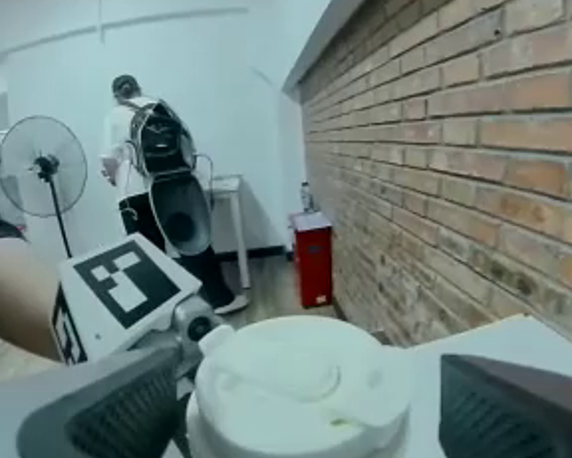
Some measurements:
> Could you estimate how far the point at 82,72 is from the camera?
197.0 cm
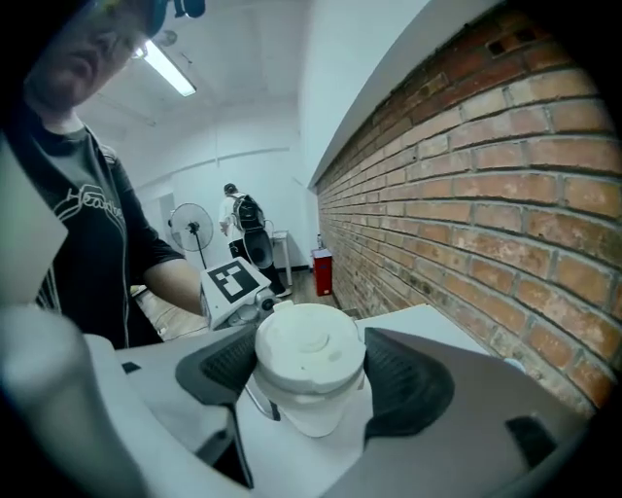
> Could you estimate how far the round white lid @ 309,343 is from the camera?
7.5 cm
